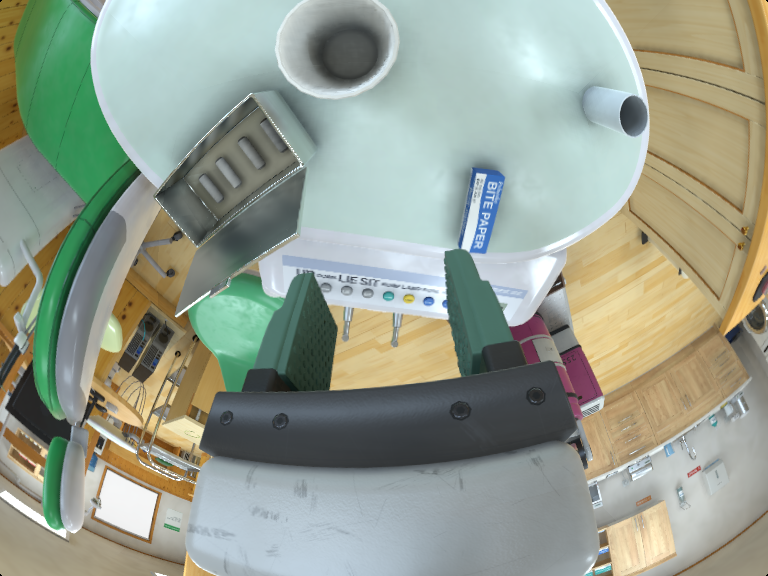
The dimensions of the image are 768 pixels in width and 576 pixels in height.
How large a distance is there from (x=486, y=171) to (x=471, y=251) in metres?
0.088

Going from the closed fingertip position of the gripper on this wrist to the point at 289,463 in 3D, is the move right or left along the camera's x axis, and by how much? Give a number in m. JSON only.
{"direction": "left", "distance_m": 0.022}

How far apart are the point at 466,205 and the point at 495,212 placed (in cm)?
3.1

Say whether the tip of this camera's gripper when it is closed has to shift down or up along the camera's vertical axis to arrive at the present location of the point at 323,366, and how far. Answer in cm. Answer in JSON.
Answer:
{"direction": "down", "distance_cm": 3.0}

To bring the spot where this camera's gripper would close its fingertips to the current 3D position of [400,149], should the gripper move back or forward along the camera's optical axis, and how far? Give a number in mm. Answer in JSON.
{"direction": "forward", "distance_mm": 116}

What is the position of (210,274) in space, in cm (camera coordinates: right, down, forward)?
(-13.7, -1.1, 19.9)

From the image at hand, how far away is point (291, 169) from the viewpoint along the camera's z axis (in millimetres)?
218

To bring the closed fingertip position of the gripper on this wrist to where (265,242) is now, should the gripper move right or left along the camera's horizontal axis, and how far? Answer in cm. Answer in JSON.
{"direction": "left", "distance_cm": 7.6}

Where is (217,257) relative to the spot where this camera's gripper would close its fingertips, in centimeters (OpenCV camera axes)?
(-13.6, -2.7, 7.6)

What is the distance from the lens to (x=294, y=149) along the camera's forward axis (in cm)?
19.8

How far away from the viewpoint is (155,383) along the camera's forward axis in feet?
7.612

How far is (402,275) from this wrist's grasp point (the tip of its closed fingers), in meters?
0.224

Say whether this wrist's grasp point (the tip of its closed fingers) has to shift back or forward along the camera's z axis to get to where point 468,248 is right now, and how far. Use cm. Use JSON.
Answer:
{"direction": "forward", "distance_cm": 16.6}

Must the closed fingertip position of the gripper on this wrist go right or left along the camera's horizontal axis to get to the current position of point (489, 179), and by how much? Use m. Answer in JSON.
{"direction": "right", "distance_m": 0.099}

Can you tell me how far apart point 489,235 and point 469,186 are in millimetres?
56

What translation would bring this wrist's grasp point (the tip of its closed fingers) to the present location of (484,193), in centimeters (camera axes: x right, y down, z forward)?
(9.6, -9.3, 12.5)

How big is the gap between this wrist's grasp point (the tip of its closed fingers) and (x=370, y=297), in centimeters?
23.9

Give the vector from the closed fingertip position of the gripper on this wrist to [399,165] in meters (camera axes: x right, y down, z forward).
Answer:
(0.014, -0.119, 0.127)

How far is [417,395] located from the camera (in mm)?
63

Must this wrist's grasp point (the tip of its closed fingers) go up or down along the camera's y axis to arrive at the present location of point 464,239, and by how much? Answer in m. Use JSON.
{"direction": "up", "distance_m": 0.053}
